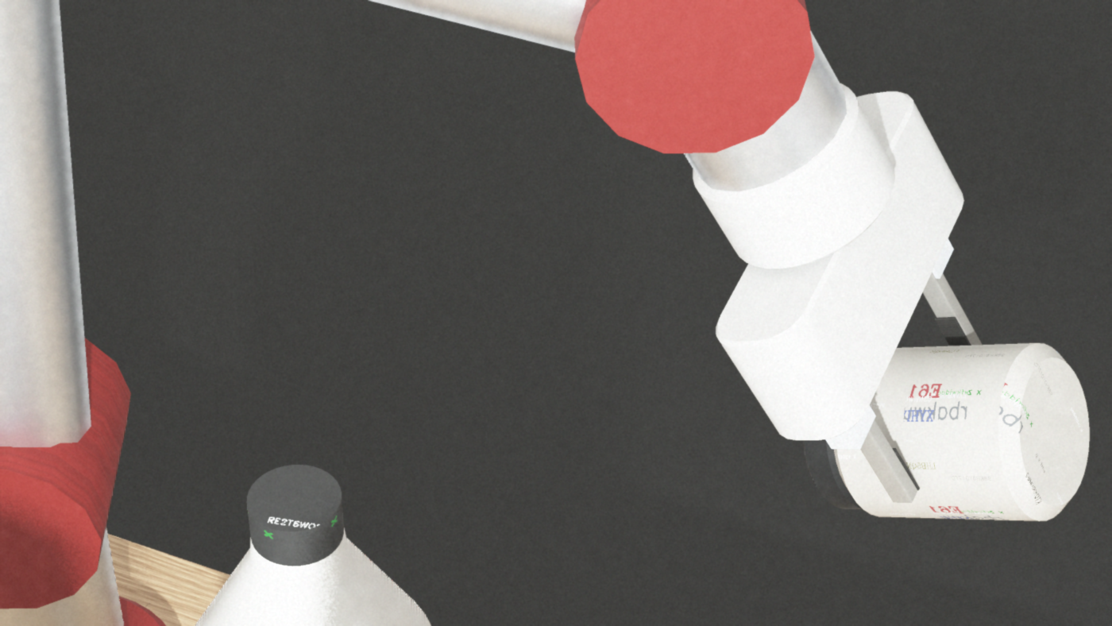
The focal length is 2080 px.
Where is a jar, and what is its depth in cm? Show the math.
Pixel: (969, 435)
Edges: (945, 346), (945, 518)
Apparent size = 518 - 346 = 172 px
Actual size ≈ 7.0 cm
Distance = focal length * actual size / apparent size = 2080 * 7.0 / 172 = 84.7 cm
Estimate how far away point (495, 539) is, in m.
1.913
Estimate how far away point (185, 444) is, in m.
2.004
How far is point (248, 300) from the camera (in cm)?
217.1
